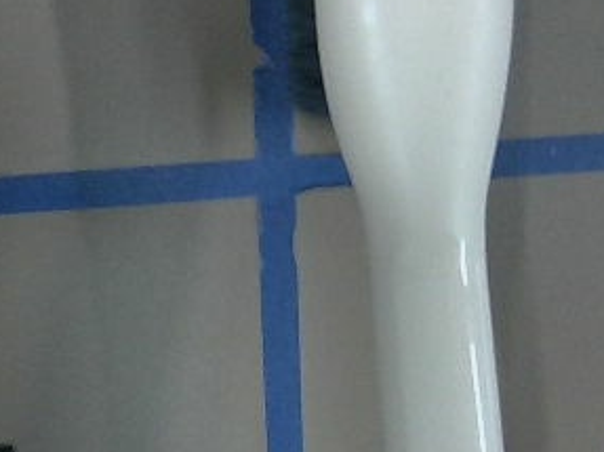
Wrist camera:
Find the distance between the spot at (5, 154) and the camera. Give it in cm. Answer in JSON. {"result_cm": 23.5}
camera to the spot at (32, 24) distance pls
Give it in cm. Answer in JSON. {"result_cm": 22.8}
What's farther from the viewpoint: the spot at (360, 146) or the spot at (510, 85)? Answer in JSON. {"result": "spot at (510, 85)"}
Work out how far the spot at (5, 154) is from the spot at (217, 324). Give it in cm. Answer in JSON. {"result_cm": 6.9}
